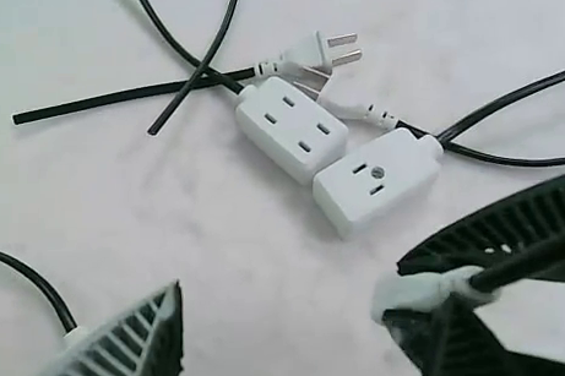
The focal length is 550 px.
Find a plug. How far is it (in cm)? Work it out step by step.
Position in the image: (395, 165)
Edges: (323, 210), (435, 140)
Apparent size = sqrt((435 - 323)^2 + (210 - 140)^2) = 132 px
Actual size ≈ 5.9 cm
Depth = focal length * actual size / apparent size = 550 * 5.9 / 132 = 24.6 cm
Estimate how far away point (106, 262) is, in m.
0.26
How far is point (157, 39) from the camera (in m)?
0.30
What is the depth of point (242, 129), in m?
0.26
